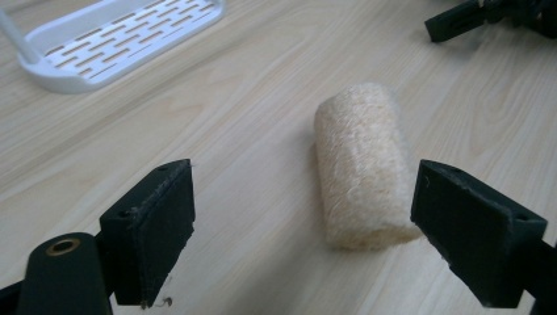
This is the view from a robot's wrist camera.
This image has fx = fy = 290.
> Can you estimate how wide the loofah roll actually is? Answer in centimetres. Tell me briefly.
The loofah roll: about 4.7 cm.
> Need the loofah roll's length. Answer in centimetres. Tell me briefly.
Looks like 8.5 cm.
